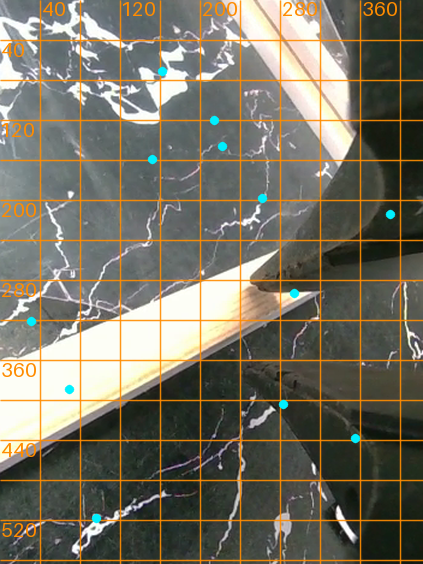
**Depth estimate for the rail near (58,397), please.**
Close to 11.8 cm.

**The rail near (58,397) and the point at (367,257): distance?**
They're about 7.7 cm apart.

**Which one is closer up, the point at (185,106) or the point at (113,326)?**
It looks like the point at (113,326) is nearer.

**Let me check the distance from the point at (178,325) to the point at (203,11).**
Straight line: 18.2 cm.

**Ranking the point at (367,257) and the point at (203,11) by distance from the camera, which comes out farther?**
It's the point at (203,11).

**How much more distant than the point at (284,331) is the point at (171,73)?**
It's 3.8 cm deeper.

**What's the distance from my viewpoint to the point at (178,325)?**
It's 14.7 cm away.

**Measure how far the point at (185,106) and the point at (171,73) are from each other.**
approx 1.7 cm

